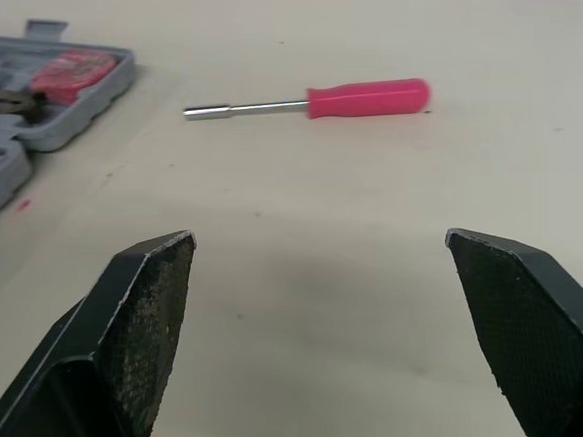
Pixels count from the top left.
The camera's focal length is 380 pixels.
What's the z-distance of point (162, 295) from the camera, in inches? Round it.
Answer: About 3 in
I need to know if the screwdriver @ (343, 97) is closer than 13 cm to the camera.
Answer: No
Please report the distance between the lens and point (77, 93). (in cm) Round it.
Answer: About 27 cm
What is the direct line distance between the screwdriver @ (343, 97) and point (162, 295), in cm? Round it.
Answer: About 21 cm
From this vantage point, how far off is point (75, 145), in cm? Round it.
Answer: About 25 cm
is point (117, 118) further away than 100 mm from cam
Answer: Yes
